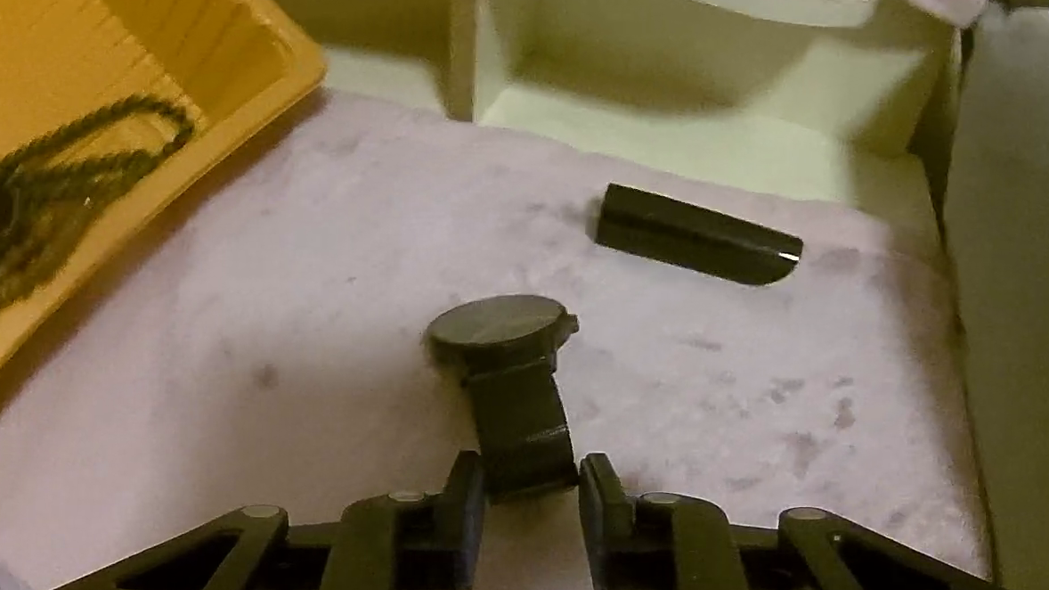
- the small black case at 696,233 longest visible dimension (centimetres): 7.9
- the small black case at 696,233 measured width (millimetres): 24
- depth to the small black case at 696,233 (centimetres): 24.1
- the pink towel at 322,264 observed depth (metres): 0.237
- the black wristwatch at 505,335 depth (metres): 0.184
